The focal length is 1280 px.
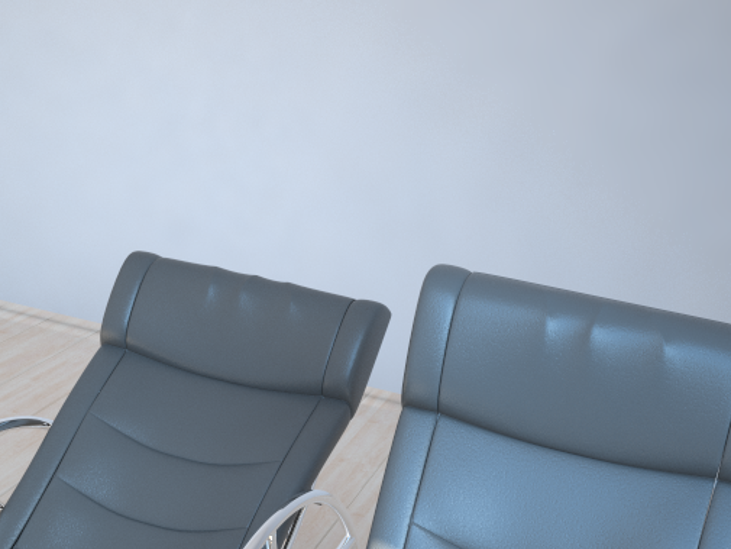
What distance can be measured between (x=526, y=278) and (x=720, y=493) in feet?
8.42

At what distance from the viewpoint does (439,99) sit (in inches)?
194

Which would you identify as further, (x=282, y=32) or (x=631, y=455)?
(x=282, y=32)

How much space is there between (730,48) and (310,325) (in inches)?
83.1

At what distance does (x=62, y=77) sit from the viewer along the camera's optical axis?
5390 mm

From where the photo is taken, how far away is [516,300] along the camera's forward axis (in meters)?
2.57

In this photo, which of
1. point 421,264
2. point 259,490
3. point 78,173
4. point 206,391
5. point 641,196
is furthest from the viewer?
point 78,173

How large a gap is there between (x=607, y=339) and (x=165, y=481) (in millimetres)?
1217

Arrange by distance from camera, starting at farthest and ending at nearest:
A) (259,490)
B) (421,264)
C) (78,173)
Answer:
(78,173) → (421,264) → (259,490)

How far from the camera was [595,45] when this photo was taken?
4.71m

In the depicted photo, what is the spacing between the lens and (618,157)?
4772 millimetres

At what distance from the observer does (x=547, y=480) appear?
8.31ft

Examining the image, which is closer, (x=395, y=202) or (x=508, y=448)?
(x=508, y=448)

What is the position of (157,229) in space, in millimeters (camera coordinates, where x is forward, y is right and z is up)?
(5422, -880, 189)

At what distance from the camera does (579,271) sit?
4916mm

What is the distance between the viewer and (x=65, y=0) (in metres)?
5.30

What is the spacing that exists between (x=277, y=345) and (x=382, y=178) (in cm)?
185

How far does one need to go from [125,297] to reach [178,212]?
1.97 metres

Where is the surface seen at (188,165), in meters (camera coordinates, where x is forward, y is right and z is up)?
(5.31, -0.73, 0.45)

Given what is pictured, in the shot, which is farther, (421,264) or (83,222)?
(83,222)

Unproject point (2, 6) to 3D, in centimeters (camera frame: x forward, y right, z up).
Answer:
(540, -152, 112)

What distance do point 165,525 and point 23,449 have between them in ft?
4.97

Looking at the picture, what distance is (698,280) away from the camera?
4.79 meters
